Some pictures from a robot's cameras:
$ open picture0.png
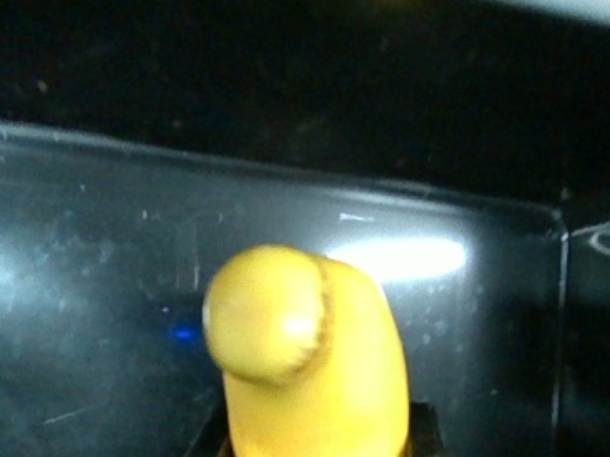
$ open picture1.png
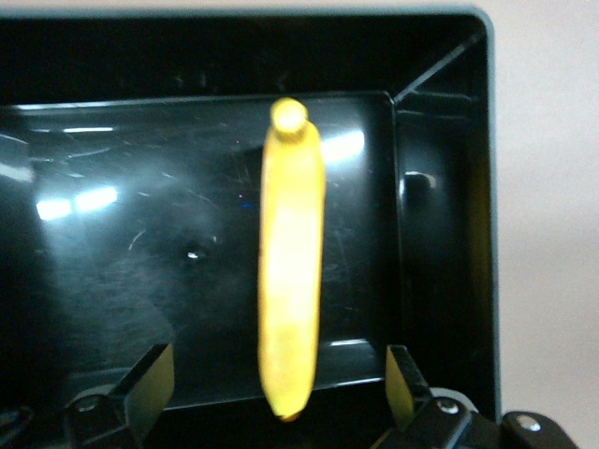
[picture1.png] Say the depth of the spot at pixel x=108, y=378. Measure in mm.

The camera is 252 mm from the spot at pixel x=108, y=378.

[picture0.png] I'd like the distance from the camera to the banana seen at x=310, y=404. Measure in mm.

Maybe 122 mm.

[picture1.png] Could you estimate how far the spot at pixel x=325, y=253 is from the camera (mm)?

About 269 mm.

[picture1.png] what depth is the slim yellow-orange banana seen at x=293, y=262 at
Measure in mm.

I'd say 225 mm.

